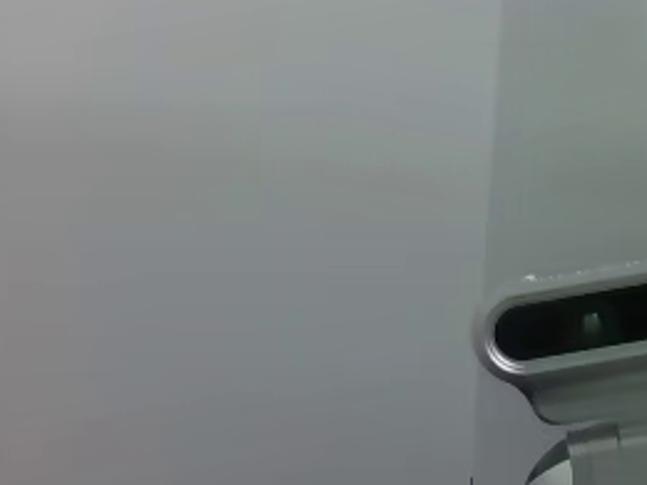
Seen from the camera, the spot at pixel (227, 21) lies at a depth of 89.9cm.
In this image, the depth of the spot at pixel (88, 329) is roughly 90.4cm.
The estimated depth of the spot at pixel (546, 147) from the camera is 147.1cm.
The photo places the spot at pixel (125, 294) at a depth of 90.3cm.
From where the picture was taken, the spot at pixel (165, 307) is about 90.3cm away.
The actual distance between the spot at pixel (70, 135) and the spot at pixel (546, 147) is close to 67.5cm.
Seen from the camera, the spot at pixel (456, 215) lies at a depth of 89.6cm.
